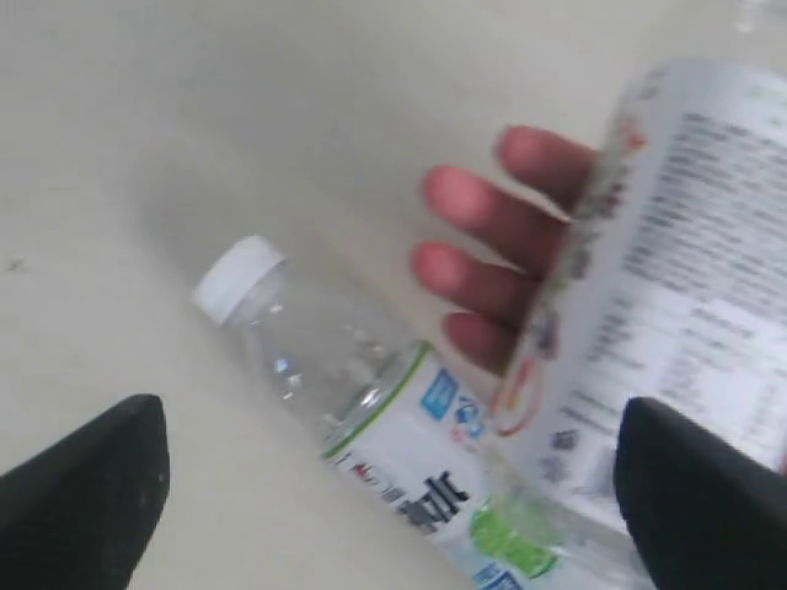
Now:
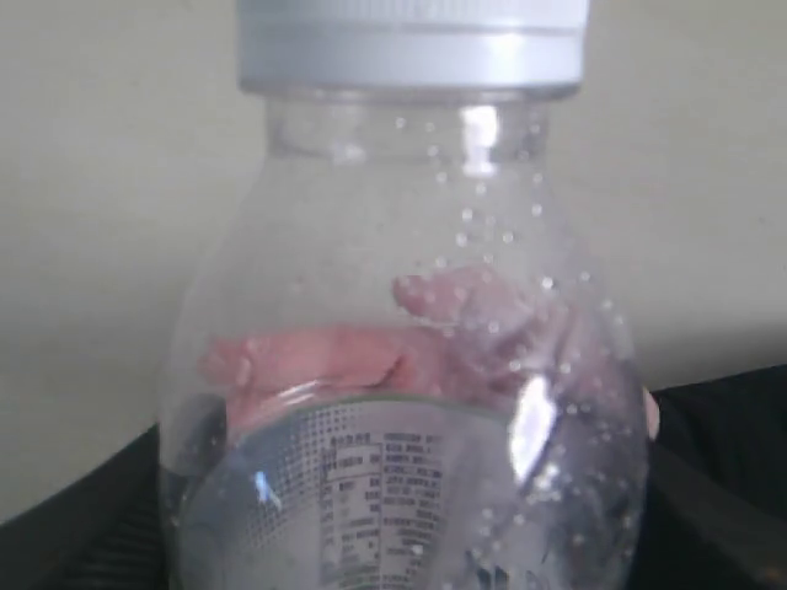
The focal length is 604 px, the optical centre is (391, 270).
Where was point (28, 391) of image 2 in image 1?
[164, 112]
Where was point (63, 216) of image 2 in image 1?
out of view
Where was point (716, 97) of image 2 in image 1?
out of view
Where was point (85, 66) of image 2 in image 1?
out of view
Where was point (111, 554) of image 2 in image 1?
on the gripper
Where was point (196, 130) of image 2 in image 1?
out of view
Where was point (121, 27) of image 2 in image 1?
out of view
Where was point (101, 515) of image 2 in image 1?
on the gripper
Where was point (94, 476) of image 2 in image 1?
on the gripper
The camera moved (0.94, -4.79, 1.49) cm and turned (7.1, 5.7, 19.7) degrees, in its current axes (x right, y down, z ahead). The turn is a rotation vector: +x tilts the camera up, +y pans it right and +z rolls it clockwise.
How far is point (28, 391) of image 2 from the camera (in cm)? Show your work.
Match in image 1: (164, 112)
Lens distortion: small
With the camera's turn undone = (164, 112) rotated by (-7.1, -5.7, -19.7) degrees = (69, 281)
Shift in y = 281 - 391 = -110 px
Pixels from centre = 281 - 270 = 11 px
Depth = (focal length * move down - pixels from centre * move ahead) / shift = (604 * (-4.79) - 11 * 1.49) / (-110) = (-2893.16 - 16.39) / (-110) = -2909.55 / (-110) = 26.5 cm
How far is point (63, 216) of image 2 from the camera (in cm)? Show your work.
Match in image 1: out of view, so can't triangulate
Depth ≈ 28.2 cm
